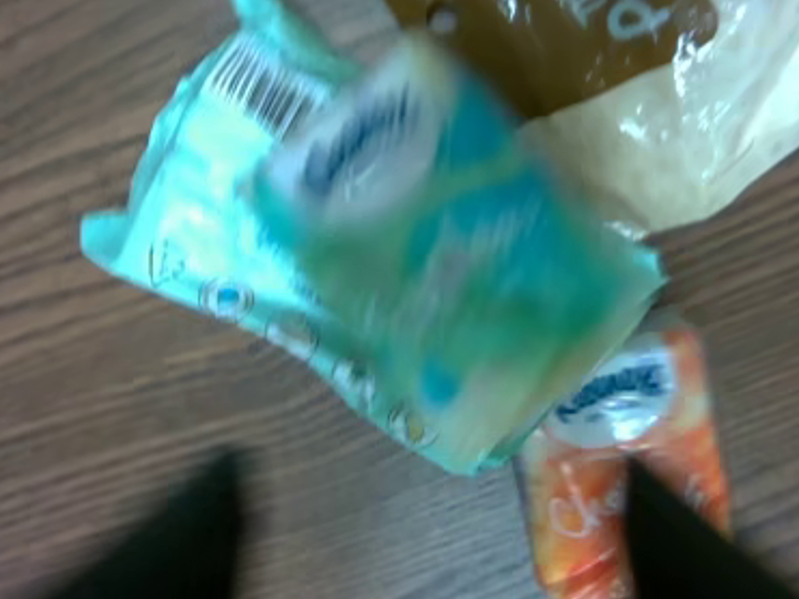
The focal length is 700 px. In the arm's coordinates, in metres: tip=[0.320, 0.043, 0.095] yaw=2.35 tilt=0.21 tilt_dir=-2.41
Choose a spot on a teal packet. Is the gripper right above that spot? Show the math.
Teal packet: at (483, 289)
Where the gripper would land: (435, 371)
Offset right in the picture ~ 0.008 m
Offset up in the picture ~ 0.016 m
Picture right, in the arm's axes = (cos(yaw), sin(yaw)) = (cos(2.35), sin(2.35)) = (-0.703, 0.711)
Picture up, in the arm's axes = (-sin(yaw), cos(yaw)) = (-0.711, -0.703)
Move = offset right * picture right + offset up * picture up = 0.008 * (-0.703, 0.711) + 0.016 * (-0.711, -0.703) = (-0.017, -0.006) m
New position = tip + move = (0.320, 0.043) + (-0.017, -0.006) = (0.303, 0.037) m
Distance to move = sqrt((-0.017)**2 + (-0.006)**2) = 0.018 m
Lined up (within 0.02 m)? 0.018 < 0.02, so yes
